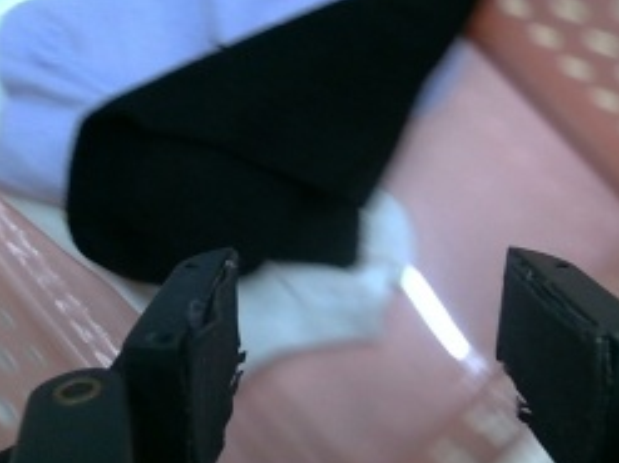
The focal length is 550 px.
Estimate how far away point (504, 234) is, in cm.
19.7
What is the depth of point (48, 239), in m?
0.190
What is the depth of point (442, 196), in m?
0.197
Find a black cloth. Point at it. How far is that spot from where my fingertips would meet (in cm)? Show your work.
Where the fingertips would meet: at (365, 289), depth ≈ 11.2 cm
Black cloth: at (231, 156), depth ≈ 17.1 cm
Forward = object depth − fingertip depth = 17.1 − 11.2 = 5.9 cm
Right of the fingertips ≈ -3.7 cm
Down from the fingertips ≈ -3.8 cm
Straight-line distance = √(forward² + right² + down²) = √(5.9² + (-3.7)² + (-3.8)²) = 7.9 cm
